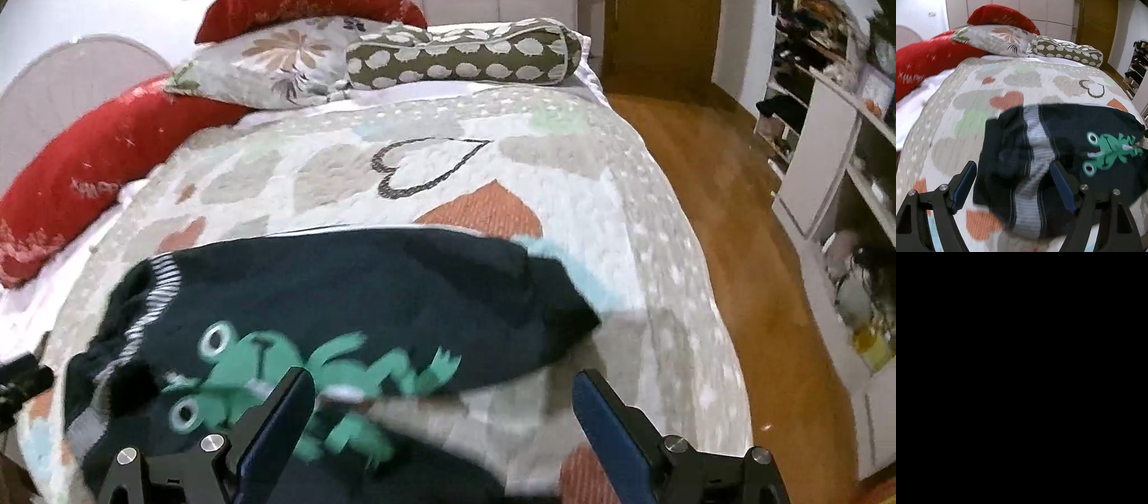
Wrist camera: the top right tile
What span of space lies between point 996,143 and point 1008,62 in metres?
0.423

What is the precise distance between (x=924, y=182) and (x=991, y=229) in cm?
16.0

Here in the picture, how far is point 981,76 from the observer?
0.401m

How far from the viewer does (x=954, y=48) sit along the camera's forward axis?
436 millimetres

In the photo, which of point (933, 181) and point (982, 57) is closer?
point (933, 181)

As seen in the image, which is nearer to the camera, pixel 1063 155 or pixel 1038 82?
pixel 1063 155

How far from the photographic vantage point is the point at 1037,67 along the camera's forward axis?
45.1cm

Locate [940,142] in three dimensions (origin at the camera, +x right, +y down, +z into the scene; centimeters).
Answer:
(-18.2, 3.5, 22.5)

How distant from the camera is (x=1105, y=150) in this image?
205mm

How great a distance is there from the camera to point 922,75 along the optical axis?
0.384 m

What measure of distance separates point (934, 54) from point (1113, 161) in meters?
0.751

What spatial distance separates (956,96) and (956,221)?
1.098 ft

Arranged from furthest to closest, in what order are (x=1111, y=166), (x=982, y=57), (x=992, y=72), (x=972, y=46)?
(x=982, y=57) → (x=972, y=46) → (x=992, y=72) → (x=1111, y=166)

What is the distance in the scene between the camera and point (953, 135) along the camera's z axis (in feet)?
0.781

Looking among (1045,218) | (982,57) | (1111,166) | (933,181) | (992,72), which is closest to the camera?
(1045,218)

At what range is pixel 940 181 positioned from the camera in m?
0.171

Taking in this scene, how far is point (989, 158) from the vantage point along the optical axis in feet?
0.594

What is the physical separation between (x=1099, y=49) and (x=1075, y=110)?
113.29 inches

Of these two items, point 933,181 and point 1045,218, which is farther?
point 933,181

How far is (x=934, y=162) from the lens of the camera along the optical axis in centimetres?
19.4

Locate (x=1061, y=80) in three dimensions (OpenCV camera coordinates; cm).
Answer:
(14.3, -16.3, 39.3)

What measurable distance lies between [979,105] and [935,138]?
143mm

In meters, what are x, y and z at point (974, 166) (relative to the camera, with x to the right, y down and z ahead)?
(-0.043, 0.037, 0.099)
